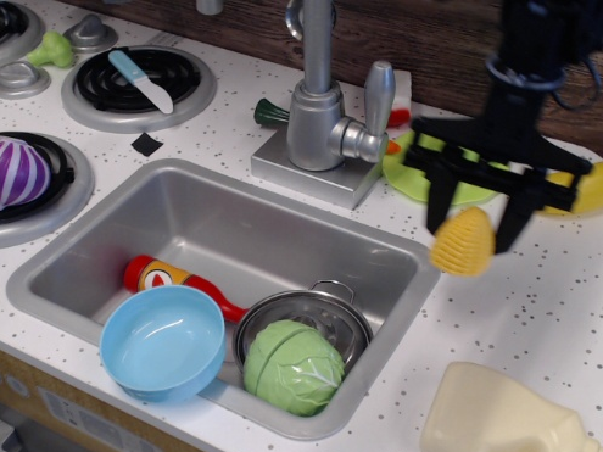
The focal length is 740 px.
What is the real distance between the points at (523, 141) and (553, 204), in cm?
4.5
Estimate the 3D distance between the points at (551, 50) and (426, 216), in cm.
11.8
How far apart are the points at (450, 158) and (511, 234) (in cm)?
5.7
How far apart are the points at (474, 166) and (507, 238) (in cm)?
4.6
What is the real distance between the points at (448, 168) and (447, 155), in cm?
0.9
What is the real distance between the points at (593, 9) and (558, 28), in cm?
1.7
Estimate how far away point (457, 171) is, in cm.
41.4
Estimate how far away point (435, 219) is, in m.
0.435
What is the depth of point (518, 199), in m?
0.409
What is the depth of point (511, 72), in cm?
36.9
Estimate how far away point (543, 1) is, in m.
0.352
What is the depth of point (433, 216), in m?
0.434
